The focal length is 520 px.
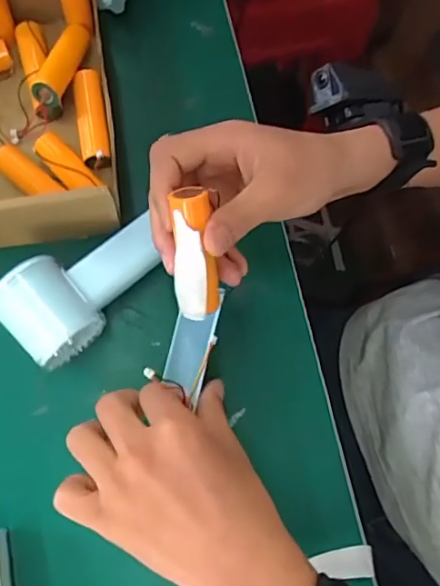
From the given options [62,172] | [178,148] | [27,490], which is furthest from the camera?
[62,172]

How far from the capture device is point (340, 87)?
14.04 inches

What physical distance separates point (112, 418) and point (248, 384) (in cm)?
12.5

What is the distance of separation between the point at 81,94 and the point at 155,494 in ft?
0.966

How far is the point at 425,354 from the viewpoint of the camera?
419 millimetres

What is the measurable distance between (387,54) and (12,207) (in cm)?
83.1

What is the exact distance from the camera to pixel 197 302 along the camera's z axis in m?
0.302

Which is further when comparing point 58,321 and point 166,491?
point 58,321

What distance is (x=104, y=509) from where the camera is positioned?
0.255m

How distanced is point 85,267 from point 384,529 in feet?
1.079

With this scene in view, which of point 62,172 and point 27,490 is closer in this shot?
point 27,490

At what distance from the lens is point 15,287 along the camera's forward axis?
31.3cm

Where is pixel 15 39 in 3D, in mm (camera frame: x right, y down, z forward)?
(-162, -195, 404)

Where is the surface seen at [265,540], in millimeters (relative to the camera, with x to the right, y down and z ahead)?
(20, 117, 241)

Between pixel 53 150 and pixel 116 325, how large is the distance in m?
0.134

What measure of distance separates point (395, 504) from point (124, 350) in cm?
25.4

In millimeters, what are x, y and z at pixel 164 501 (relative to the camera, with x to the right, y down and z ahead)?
(-28, 101, 245)

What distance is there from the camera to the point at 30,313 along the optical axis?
0.314m

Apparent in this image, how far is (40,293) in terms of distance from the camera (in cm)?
31.6

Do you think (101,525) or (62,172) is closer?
(101,525)

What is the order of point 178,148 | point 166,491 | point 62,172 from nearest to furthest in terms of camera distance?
point 166,491 → point 178,148 → point 62,172

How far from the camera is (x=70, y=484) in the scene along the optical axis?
0.269 metres

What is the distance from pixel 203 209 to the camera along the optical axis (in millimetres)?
277
